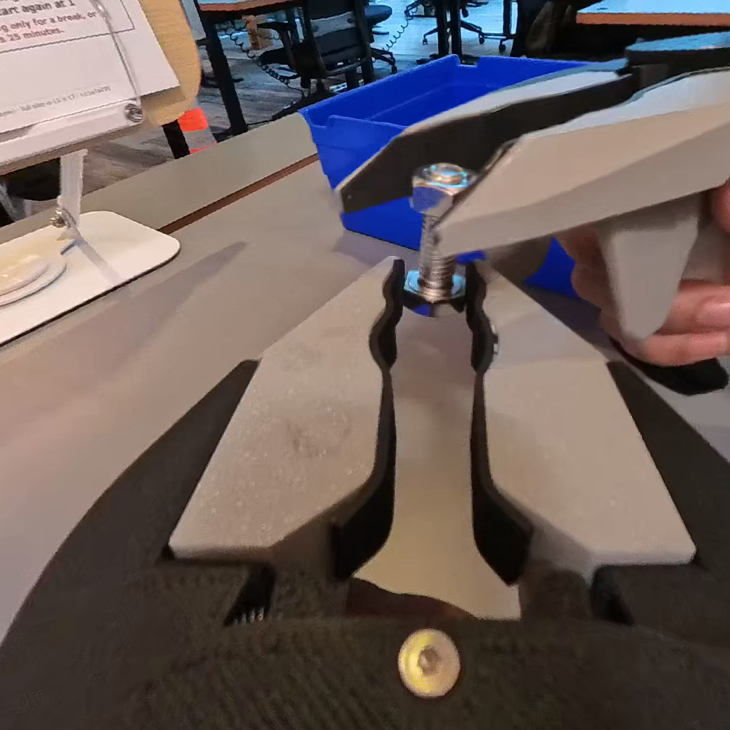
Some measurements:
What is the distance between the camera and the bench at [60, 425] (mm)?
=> Approximately 311 mm
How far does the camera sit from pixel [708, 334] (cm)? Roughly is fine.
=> Approximately 16 cm
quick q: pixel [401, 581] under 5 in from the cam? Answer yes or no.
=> No
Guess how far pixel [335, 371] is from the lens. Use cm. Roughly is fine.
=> Approximately 9 cm
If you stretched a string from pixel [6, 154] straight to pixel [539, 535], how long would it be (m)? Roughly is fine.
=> Approximately 0.36 m
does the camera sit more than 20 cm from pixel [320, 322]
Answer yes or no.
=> No
